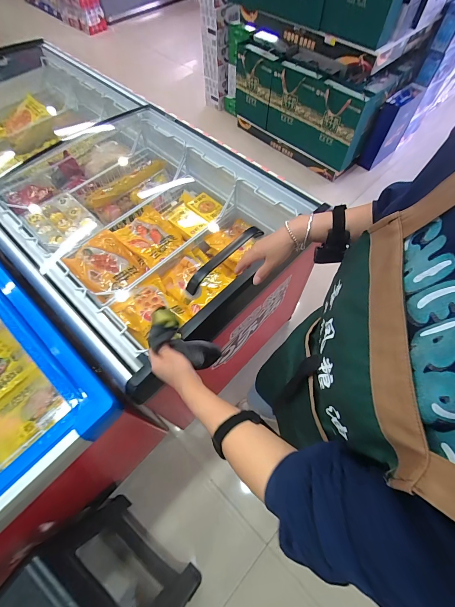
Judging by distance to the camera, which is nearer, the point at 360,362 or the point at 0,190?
the point at 360,362

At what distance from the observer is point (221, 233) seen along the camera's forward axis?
1.137 meters

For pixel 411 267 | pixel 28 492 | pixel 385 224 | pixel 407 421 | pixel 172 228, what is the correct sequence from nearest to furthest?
1. pixel 407 421
2. pixel 411 267
3. pixel 385 224
4. pixel 28 492
5. pixel 172 228

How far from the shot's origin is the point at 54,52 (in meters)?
1.341

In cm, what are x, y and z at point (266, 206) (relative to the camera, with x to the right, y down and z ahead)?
(14.0, -34.6, 103.4)

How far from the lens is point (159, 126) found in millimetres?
1173

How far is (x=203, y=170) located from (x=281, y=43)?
1644 mm

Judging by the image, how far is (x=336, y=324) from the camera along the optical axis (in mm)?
316

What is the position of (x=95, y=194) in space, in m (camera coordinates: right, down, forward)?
(-0.508, -0.419, 1.115)

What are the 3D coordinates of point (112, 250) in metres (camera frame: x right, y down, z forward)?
(-0.412, -0.190, 1.041)

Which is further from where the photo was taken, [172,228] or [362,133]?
[362,133]

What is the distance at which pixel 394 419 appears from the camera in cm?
21.4

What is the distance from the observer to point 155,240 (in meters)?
1.078

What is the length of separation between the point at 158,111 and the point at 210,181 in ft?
1.134

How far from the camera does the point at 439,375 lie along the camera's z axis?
0.191 metres

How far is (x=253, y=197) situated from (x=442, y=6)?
6.438 ft

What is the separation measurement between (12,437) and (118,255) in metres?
0.618

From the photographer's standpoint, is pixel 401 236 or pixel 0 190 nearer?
pixel 401 236

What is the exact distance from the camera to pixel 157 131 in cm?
119.6

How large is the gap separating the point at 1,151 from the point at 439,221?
1777 millimetres

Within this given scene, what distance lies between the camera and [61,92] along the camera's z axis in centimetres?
155.3

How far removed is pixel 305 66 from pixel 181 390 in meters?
2.426

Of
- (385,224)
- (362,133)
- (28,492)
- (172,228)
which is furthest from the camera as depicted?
(362,133)
